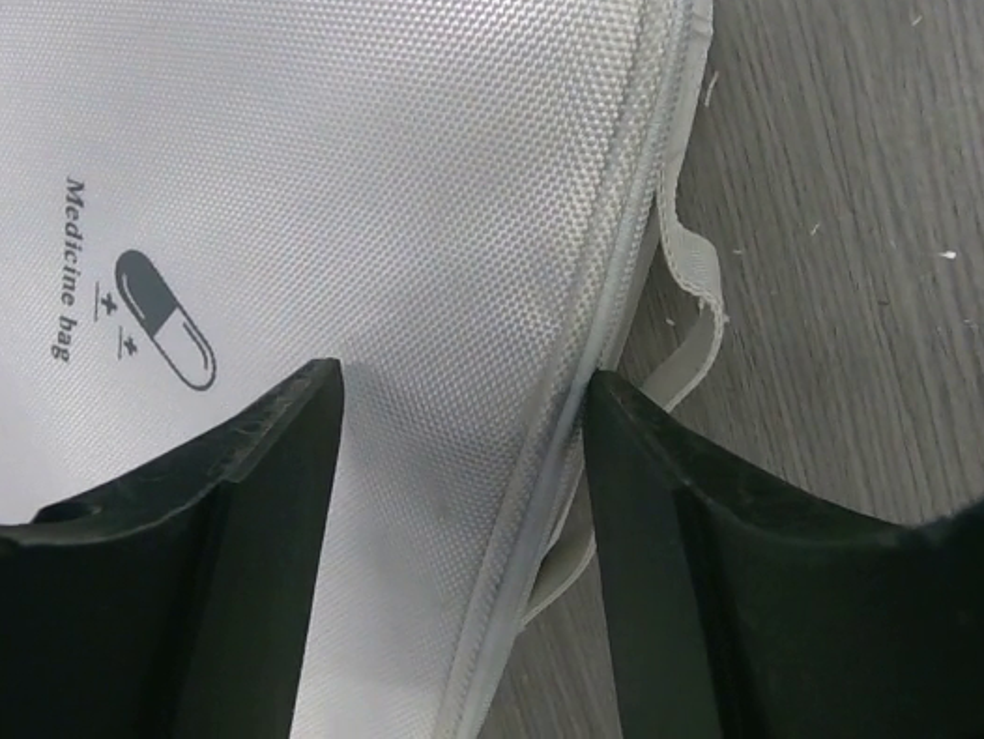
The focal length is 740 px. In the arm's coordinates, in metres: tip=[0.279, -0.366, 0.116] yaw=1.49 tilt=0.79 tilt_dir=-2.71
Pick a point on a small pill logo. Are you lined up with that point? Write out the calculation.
Small pill logo: at (158, 309)
Going straight down, the gripper lands at: (456, 376)
Gap right in the image ≈ -0.084 m
Gap up in the image ≈ 0.005 m
Image right, in the arm's axes = (cos(yaw), sin(yaw)) = (cos(1.49), sin(1.49)) = (0.081, 0.997)
Image up, in the arm's axes = (-sin(yaw), cos(yaw)) = (-0.997, 0.081)
Move = gap right × image right + gap up × image up = -0.084 × (0.081, 0.997) + 0.005 × (-0.997, 0.081) = (-0.012, -0.083) m
Target = tip + move = (0.279, -0.366) + (-0.012, -0.083) = (0.267, -0.449) m
Distance to move = √((-0.012)² + (-0.083)²) = 0.084 m
Lined up (within 0.02 m)? 0.084 ≥ 0.02, so no
